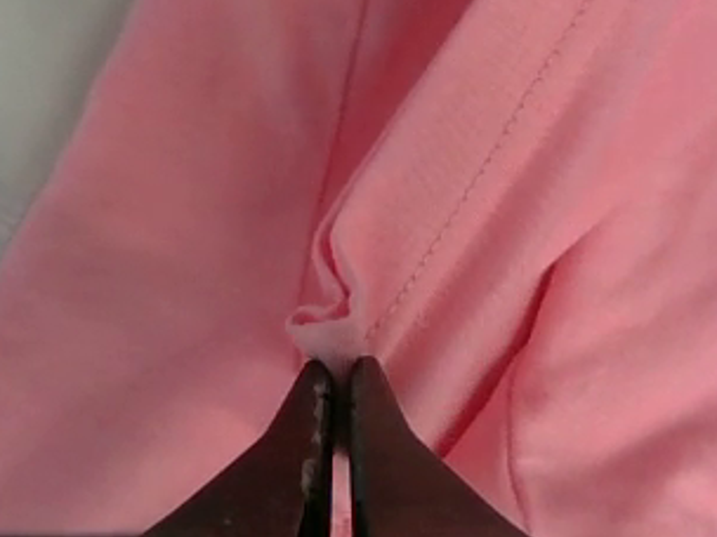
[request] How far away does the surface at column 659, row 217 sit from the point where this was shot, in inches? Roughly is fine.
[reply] 7 in
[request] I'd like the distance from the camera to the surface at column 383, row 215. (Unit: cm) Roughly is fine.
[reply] 16 cm
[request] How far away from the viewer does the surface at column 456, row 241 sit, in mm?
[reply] 167 mm
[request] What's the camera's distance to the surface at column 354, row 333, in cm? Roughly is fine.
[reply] 15 cm
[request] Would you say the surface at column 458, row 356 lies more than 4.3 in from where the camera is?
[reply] yep
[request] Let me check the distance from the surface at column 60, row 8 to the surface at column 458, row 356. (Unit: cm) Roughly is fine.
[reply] 10 cm
